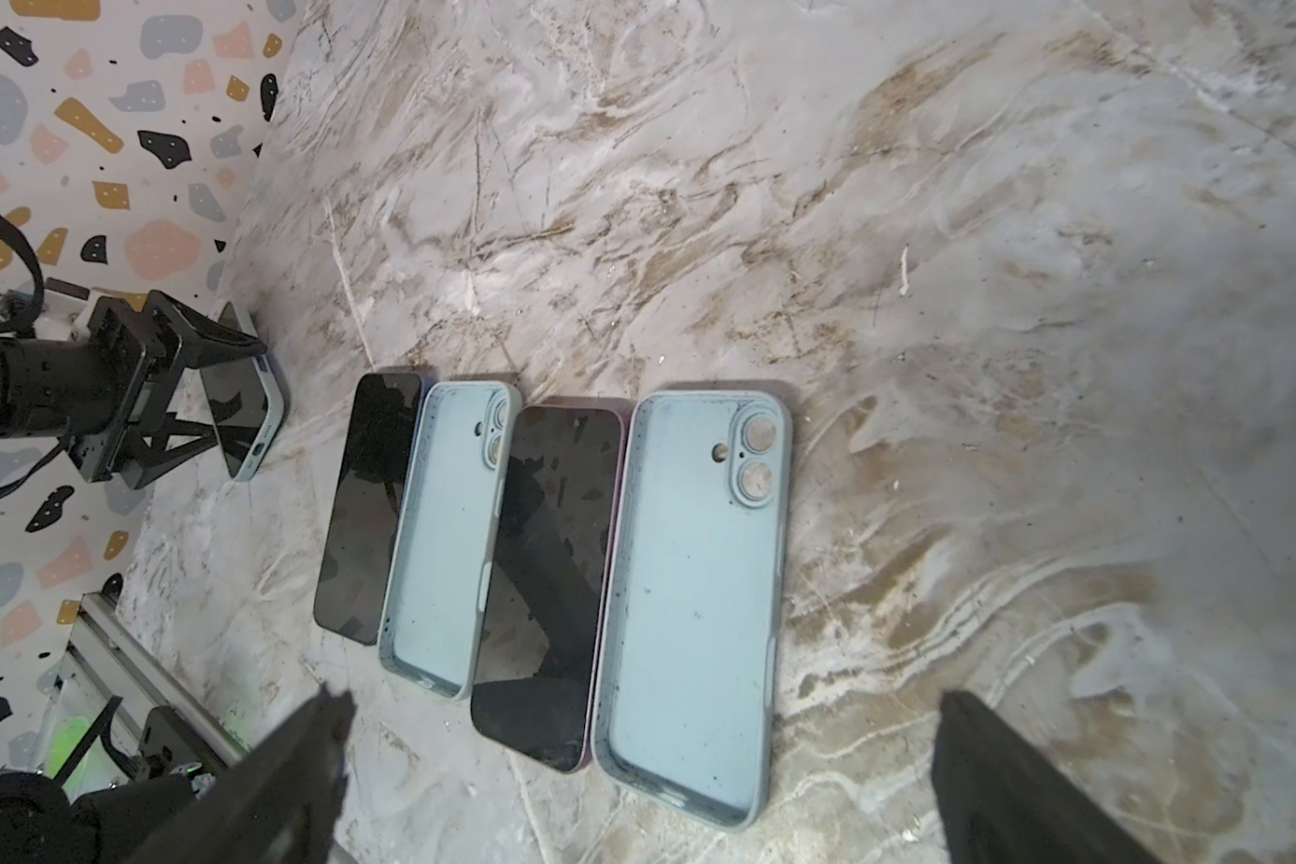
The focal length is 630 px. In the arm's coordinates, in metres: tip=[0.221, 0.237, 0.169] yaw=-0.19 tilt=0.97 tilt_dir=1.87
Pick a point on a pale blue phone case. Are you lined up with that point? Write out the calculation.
Pale blue phone case: pixel (438, 586)
Spot straight below the gripper: (890, 662)
Offset right in the image ~ -0.228 m
Offset up in the image ~ 0.028 m
Image right, in the arm's axes = (cos(yaw), sin(yaw)) = (cos(-0.19), sin(-0.19)) = (0.982, -0.189)
Image up, in the arm's axes = (-sin(yaw), cos(yaw)) = (0.189, 0.982)
Move = offset right * image right + offset up * image up = -0.228 * (0.982, -0.189) + 0.028 * (0.189, 0.982) = (-0.219, 0.071) m
Goal = tip + move = (0.221, 0.237) + (-0.219, 0.071) = (0.002, 0.308) m
Distance to move = sqrt((-0.219)**2 + 0.071**2) = 0.230 m
Lined up (within 0.02 m)? 0.230 >= 0.02, so no
